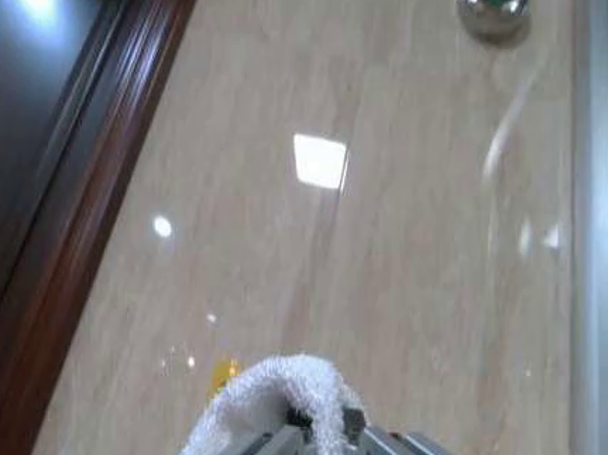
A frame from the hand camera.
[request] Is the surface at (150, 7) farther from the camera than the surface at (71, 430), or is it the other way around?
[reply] The surface at (150, 7).
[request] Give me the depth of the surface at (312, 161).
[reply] About 0.554 m.
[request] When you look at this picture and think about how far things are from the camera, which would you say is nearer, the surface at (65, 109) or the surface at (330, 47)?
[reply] The surface at (330, 47).
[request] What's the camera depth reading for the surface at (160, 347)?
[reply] About 0.481 m.
